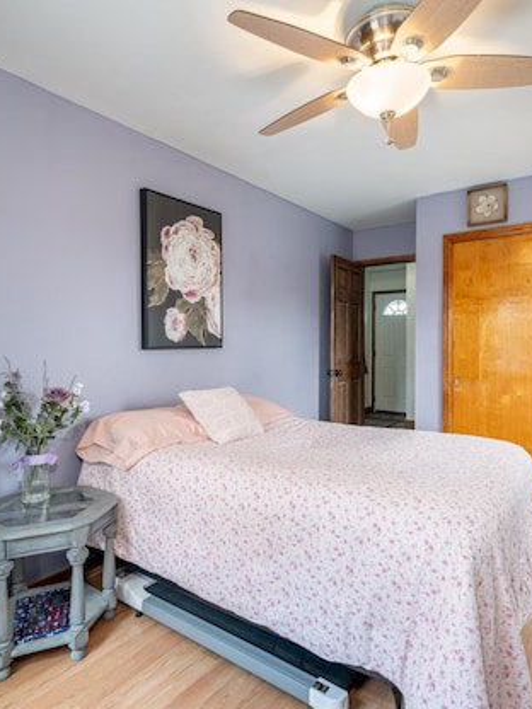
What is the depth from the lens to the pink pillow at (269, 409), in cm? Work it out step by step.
Edges: (243, 394), (289, 419)
True size across the view: about 34.2 cm
Size in pixels = sqrt((289 - 243)^2 + (419 - 394)^2) = 52 px
Focal length: about 430 px
Depth = focal length * true size / size in pixels = 430 * 34.2 / 52 = 282.8 cm
